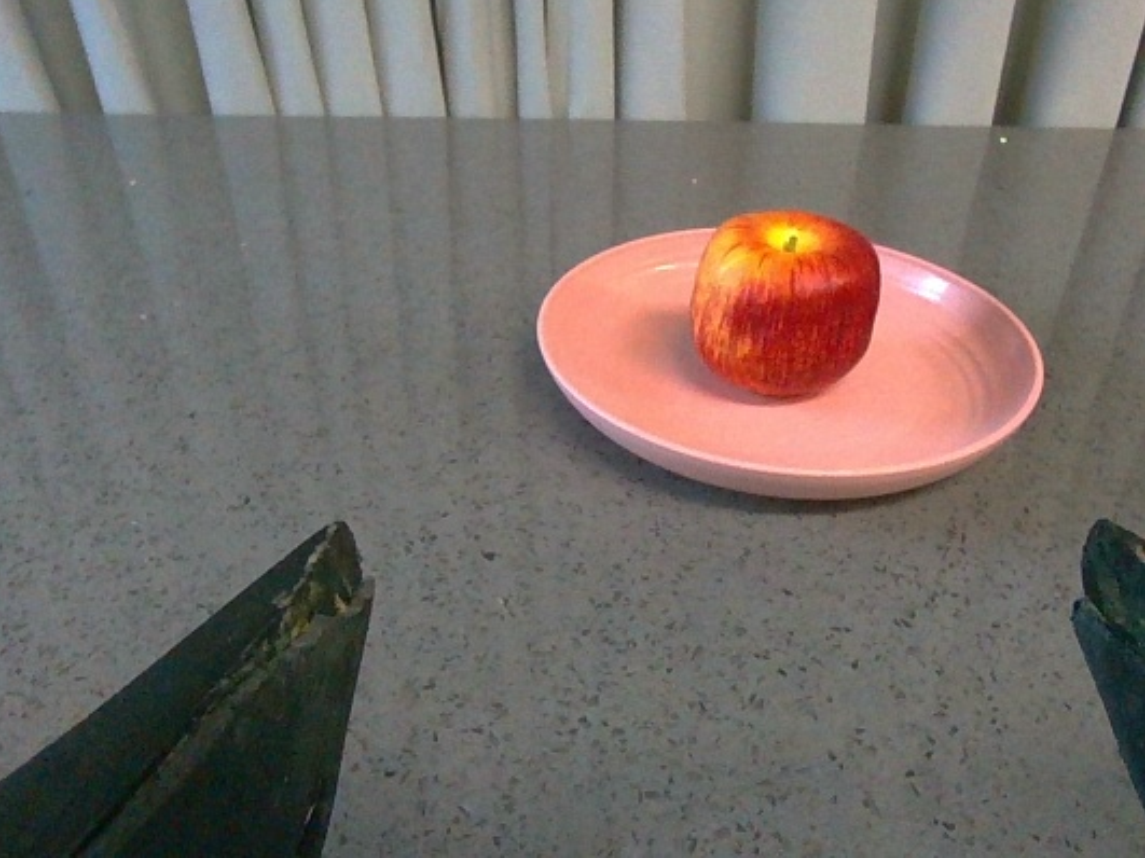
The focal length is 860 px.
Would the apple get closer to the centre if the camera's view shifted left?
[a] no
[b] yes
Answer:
a
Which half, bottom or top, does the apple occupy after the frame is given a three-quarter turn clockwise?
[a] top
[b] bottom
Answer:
a
